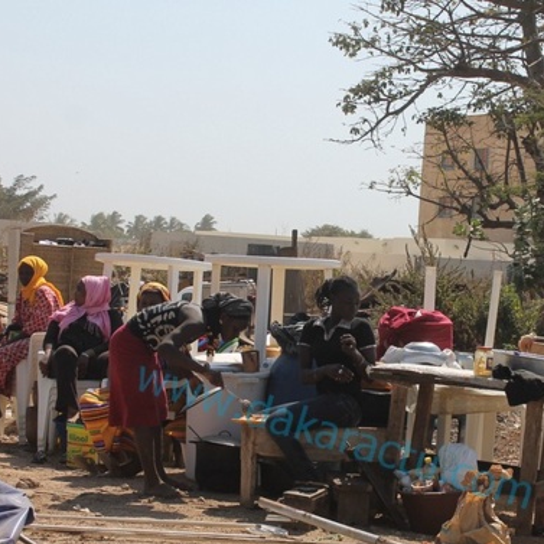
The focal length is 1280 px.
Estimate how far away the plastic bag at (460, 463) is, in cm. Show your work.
Edge pixels: (458, 442), (458, 490)
Physical size ≈ 27.4 cm
Size in the image = 490 − 442 = 48 px
Depth = focal length × physical size ÷ size in the image = 1280 × 27.4 ÷ 48 = 730.7 cm
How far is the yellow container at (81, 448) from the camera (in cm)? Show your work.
Edge pixels: (81, 423), (81, 469)
Physical size ≈ 32.4 cm
Size in the image = 469 − 423 = 46 px
Depth = focal length × physical size ÷ size in the image = 1280 × 32.4 ÷ 46 = 901.6 cm
